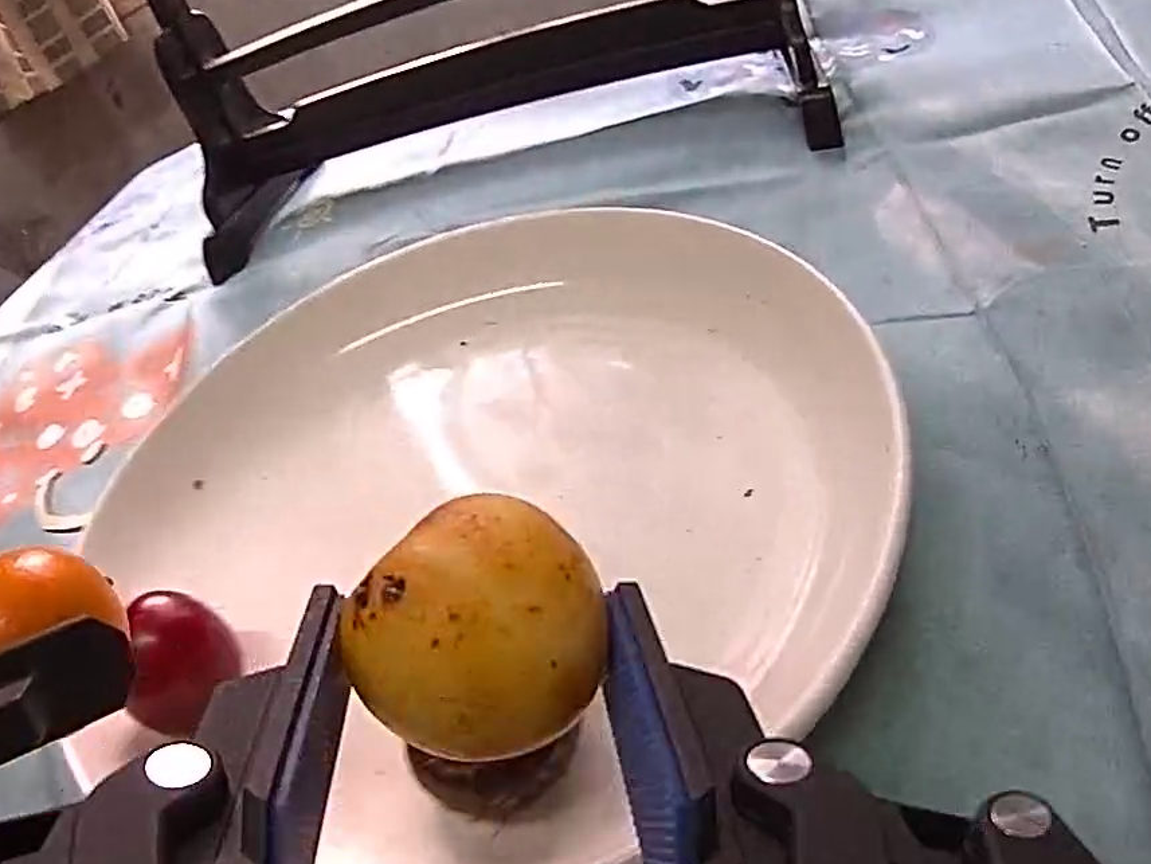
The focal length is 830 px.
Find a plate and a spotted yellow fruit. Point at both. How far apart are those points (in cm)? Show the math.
Plate: at (562, 383), depth ≈ 27.8 cm
Spotted yellow fruit: at (478, 626), depth ≈ 10.3 cm
Gap across the image ≈ 4.4 cm
Depth gap = 27.8 - 10.3 = 17.5 cm
Straight-line distance = sqrt(gap across the image^2 + depth gap^2) = sqrt(4.4^2 + 17.5^2) = 18.0 cm
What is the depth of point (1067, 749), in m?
0.130
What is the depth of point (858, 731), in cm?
15.7
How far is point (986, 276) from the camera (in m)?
0.235
